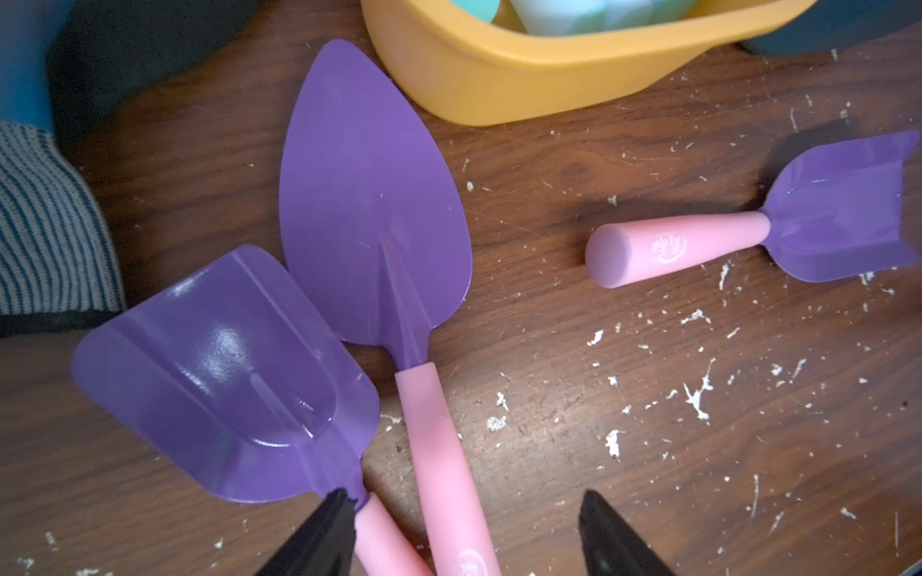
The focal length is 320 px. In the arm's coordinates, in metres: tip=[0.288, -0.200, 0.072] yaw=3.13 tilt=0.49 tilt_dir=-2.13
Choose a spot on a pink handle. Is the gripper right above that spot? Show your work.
Pink handle: at (453, 512)
Going straight down, the gripper lands at: (439, 445)
Offset right in the image ≈ 0.004 m
Offset up in the image ≈ -0.022 m
Image right, in the arm's axes = (cos(yaw), sin(yaw)) = (cos(3.13), sin(3.13)) = (-1.000, 0.012)
Image up, in the arm's axes = (-sin(yaw), cos(yaw)) = (-0.012, -1.000)
Move = offset right · image right + offset up · image up = 0.004 · (-1.000, 0.012) + (-0.022) · (-0.012, -1.000) = (-0.004, 0.022) m
Target = tip + move = (0.288, -0.200) + (-0.004, 0.022) = (0.284, -0.178) m
Length of the move = √((-0.004)² + 0.022²) = 0.022 m
Lined up (within 0.02 m)? 0.022 ≥ 0.02, so no
